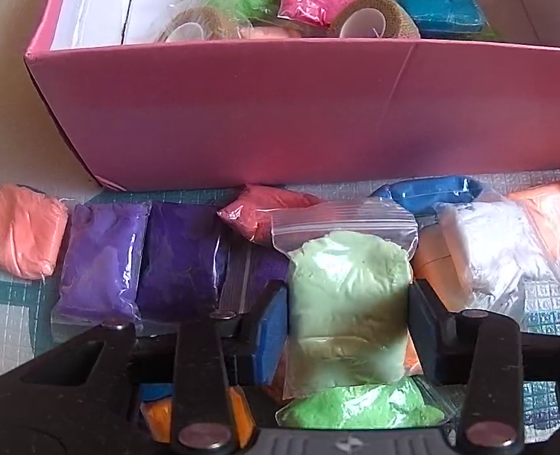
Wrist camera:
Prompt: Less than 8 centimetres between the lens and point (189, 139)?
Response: No

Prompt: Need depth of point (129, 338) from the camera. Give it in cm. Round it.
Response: 9 centimetres

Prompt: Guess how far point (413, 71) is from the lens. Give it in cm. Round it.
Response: 16 centimetres

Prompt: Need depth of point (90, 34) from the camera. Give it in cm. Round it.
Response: 22 centimetres

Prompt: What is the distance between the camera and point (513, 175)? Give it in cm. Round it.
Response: 26 centimetres

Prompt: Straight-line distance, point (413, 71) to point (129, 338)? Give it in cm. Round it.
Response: 13 centimetres

